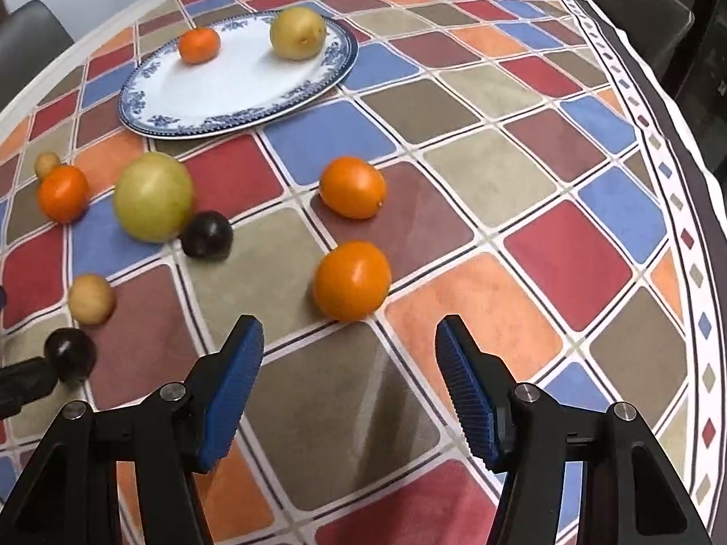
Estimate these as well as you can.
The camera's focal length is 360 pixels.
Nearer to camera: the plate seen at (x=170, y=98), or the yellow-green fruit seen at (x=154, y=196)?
The yellow-green fruit

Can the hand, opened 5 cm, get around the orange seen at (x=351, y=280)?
Yes

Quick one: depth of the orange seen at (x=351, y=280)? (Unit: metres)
0.142 m

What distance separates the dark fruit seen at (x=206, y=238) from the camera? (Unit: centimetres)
16.3 cm

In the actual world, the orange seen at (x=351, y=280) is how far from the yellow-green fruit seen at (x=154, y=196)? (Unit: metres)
0.106 m

